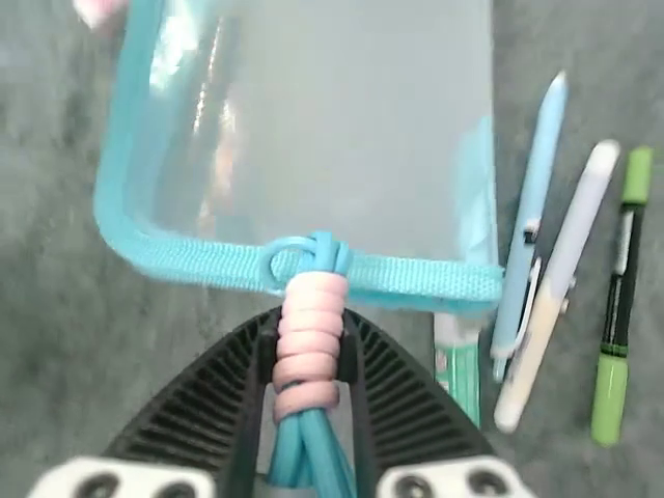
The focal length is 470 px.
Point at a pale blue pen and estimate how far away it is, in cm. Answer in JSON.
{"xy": [529, 218], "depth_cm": 22.4}
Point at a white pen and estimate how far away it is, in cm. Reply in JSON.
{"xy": [559, 291], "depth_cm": 22.3}
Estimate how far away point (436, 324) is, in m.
0.223
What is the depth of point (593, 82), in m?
0.232
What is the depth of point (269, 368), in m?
0.119
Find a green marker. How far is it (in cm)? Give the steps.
Location: (618, 301)
Edges: (603, 445), (638, 149)
Size in the image = sqrt((638 - 603)**2 + (445 - 149)**2) = 298 px
Physical size ~ 14.3 cm
Distance = focal length * physical size / size in the image = 470 * 14.3 / 298 = 22.6 cm
